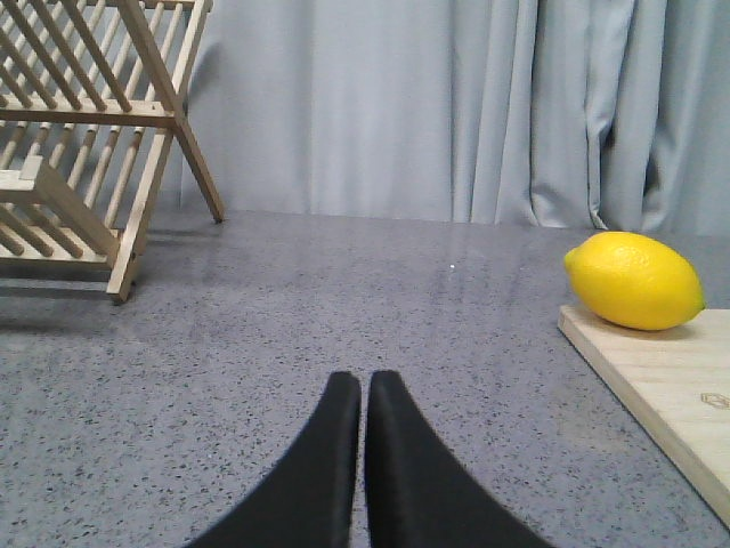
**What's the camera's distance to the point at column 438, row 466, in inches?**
about 3.1 inches

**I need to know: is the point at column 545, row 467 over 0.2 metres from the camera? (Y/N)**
Y

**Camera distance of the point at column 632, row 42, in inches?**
about 27.2 inches

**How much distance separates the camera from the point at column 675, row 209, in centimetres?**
about 76.6 centimetres

